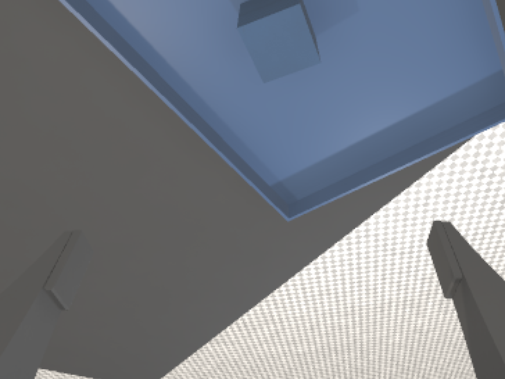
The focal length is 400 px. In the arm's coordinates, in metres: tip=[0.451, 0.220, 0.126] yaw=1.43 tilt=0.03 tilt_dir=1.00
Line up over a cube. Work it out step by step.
Cube: at (278, 34)
Going straight down, the gripper lands at: (264, 25)
Gap right in the picture ≈ 0.008 m
Gap up in the picture ≈ -0.005 m
Picture right, in the arm's axes = (cos(yaw), sin(yaw)) = (cos(1.43), sin(1.43)) = (0.140, 0.990)
Picture up, in the arm's axes = (-sin(yaw), cos(yaw)) = (-0.990, 0.140)
Move = gap right × picture right + gap up × picture up = 0.008 × (0.140, 0.990) + (-0.005) × (-0.990, 0.140) = (0.006, 0.007) m
Target = tip + move = (0.451, 0.220) + (0.006, 0.007) = (0.457, 0.227) m
Length of the move = √(0.006² + 0.007²) = 0.009 m
Lined up to begin with (within 0.02 m)? 0.009 < 0.02, so yes
